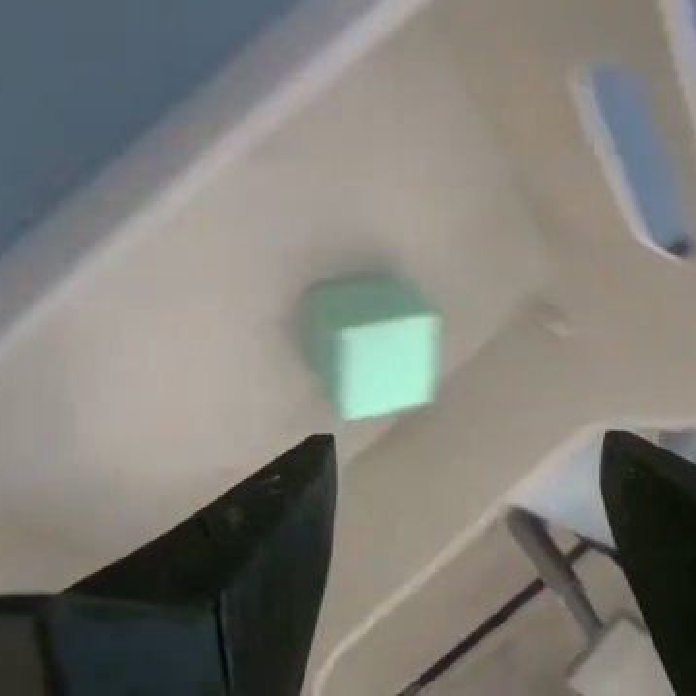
The side of the gripper that the mint cube at (368, 348) is on is the left.
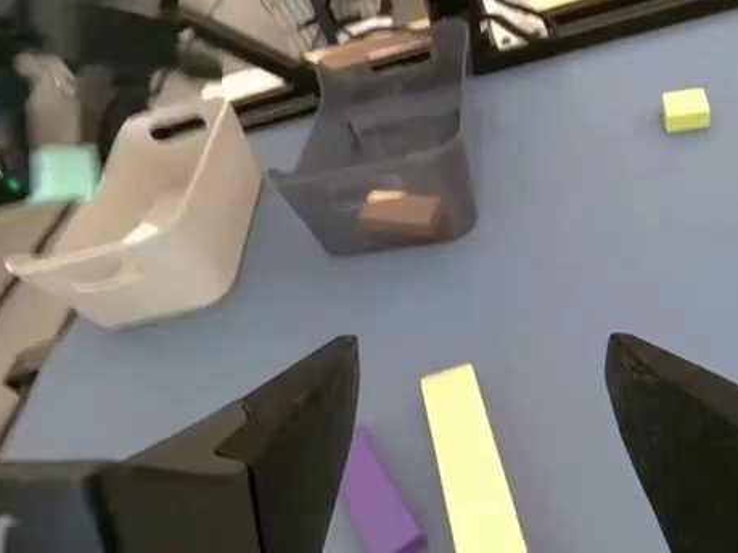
The side of the gripper that the purple block is on is the left.
